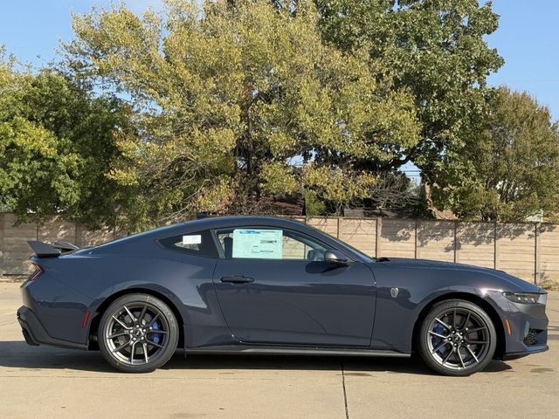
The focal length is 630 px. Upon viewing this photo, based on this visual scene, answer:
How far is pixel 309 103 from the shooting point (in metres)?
15.3

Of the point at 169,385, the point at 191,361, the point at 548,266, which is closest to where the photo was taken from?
the point at 169,385

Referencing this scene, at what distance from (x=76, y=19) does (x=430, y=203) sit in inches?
482

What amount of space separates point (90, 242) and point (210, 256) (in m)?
14.0

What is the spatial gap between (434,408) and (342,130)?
1186cm

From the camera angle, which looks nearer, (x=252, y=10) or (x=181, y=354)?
(x=181, y=354)

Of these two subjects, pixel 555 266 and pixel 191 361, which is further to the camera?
pixel 555 266

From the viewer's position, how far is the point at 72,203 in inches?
687

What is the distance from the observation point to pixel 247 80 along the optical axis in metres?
16.4

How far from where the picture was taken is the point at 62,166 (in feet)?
55.8

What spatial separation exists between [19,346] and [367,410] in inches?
182

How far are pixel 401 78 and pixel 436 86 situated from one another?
105 cm

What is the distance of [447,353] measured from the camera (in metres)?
6.02

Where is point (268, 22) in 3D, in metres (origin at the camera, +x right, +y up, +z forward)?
(-0.28, 4.75, 15.99)

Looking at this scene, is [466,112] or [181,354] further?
[466,112]

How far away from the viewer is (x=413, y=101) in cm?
1809

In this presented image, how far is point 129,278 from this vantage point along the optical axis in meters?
5.97

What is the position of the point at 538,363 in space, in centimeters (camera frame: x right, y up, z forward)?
(279, -166, 680)

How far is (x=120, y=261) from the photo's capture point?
6.07 meters

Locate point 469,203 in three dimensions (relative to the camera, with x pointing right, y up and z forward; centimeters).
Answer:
(567, 17, 1880)

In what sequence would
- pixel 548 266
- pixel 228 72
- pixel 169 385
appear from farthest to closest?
pixel 548 266, pixel 228 72, pixel 169 385

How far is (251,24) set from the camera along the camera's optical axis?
16.3m

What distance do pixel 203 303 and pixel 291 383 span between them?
1099 mm
